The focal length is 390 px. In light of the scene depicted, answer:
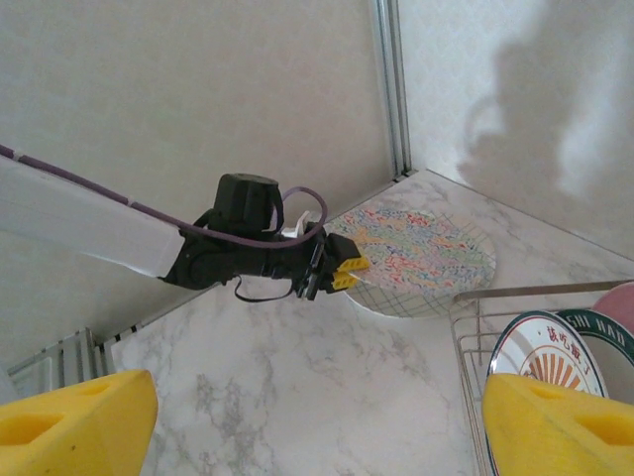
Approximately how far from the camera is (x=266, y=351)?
1.873 feet

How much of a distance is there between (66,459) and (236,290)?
0.596 meters

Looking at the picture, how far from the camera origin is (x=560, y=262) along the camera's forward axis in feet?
1.880

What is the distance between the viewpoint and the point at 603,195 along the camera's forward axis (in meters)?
0.535

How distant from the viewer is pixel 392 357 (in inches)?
20.36

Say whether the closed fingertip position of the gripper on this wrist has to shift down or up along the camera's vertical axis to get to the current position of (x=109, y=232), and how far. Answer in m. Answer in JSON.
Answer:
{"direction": "up", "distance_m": 0.044}

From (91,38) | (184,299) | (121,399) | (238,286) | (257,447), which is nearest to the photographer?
(121,399)

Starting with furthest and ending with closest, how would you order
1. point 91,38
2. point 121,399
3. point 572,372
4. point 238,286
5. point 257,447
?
point 238,286, point 91,38, point 257,447, point 572,372, point 121,399

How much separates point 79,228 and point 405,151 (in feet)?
2.297

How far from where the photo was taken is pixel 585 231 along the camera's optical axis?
0.587 meters

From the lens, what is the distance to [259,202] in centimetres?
44.2

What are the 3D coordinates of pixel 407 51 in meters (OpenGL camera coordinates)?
(0.171, 0.357, -0.728)

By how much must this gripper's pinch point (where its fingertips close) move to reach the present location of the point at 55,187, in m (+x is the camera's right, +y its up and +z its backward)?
(-0.210, 0.079, -0.217)

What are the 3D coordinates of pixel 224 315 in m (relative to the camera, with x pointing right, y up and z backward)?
(-0.153, -0.123, -0.646)

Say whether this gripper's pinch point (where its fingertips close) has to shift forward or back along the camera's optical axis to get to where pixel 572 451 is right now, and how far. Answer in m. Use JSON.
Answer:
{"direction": "back", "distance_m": 0.030}

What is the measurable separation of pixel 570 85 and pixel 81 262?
0.766m

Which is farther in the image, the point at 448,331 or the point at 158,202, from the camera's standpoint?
the point at 158,202

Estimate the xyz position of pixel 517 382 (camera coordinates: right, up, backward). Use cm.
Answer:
(4.3, -3.0, -8.3)

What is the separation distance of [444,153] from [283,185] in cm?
32.8

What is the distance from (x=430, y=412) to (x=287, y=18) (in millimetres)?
620

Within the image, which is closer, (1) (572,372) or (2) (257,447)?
(1) (572,372)

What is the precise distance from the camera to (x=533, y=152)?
1.956 ft

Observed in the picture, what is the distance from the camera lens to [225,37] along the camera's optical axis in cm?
59.6

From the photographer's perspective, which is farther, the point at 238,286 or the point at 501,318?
the point at 238,286

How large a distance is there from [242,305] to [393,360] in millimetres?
272

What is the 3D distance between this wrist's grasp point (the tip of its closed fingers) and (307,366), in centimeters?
46.4

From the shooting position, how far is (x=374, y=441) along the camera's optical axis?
0.439m
